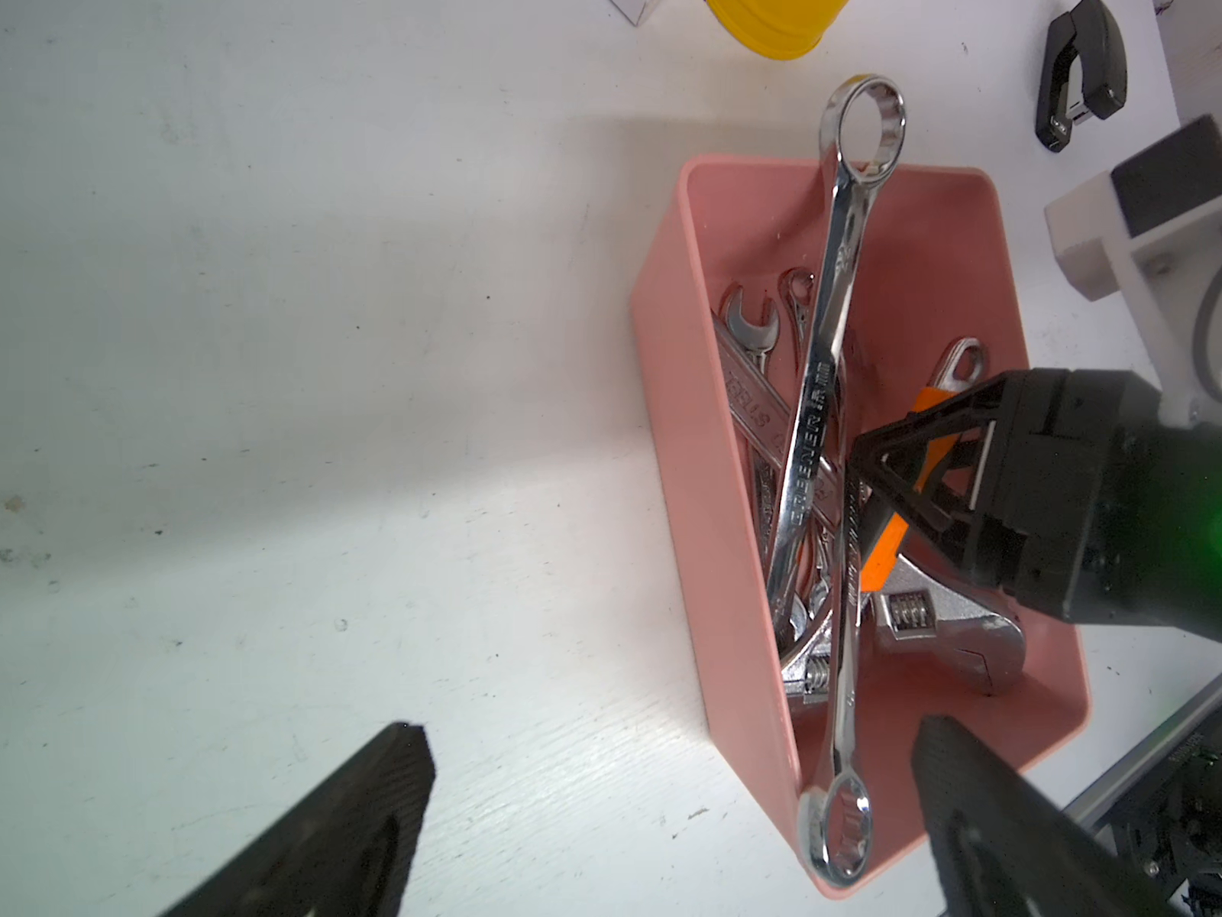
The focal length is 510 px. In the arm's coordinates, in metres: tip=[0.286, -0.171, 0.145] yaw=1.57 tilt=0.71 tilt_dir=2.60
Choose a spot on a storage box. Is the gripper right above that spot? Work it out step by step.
Storage box: at (680, 475)
Spot straight below the gripper: (550, 618)
Gap right in the image ~ 0.047 m
Gap up in the image ~ 0.056 m
Image right, in the arm's axes = (cos(yaw), sin(yaw)) = (cos(1.57), sin(1.57)) = (0.001, 1.000)
Image up, in the arm's axes = (-sin(yaw), cos(yaw)) = (-1.000, 0.001)
Move = gap right * image right + gap up * image up = 0.047 * (0.001, 1.000) + 0.056 * (-1.000, 0.001) = (-0.056, 0.047) m
Target = tip + move = (0.286, -0.171) + (-0.056, 0.047) = (0.230, -0.124) m
Length of the move = sqrt((-0.056)**2 + 0.047**2) = 0.073 m
Lined up (within 0.02 m)? 0.073 >= 0.02, so no
